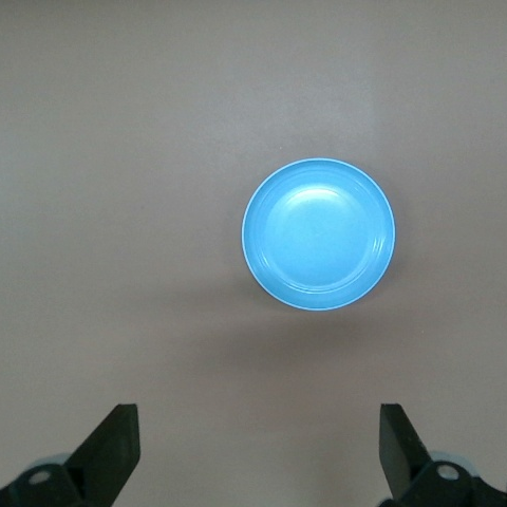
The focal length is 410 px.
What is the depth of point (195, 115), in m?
0.53
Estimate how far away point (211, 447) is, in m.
0.60
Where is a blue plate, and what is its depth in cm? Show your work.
Position in the image: (319, 226)
Edge pixels: (242, 234), (395, 234)
Apparent size = 395 - 242 = 153 px
Real size ≈ 19.7 cm
Distance = focal length * real size / apparent size = 410 * 19.7 / 153 = 52.8 cm
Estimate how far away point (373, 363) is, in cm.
57.6
